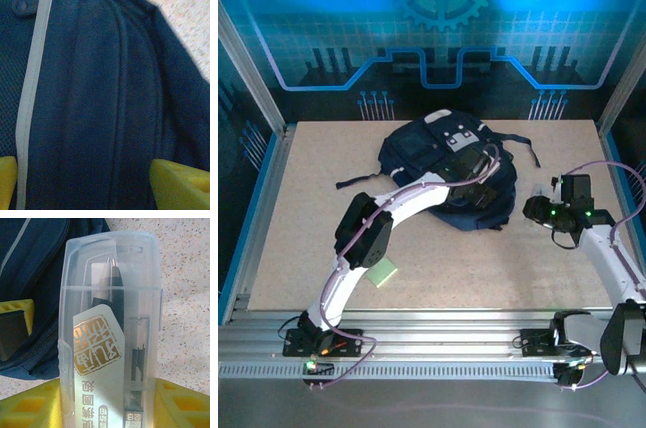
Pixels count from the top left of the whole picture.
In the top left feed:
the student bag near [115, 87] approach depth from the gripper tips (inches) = 1.1
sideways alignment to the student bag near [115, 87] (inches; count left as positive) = -0.8
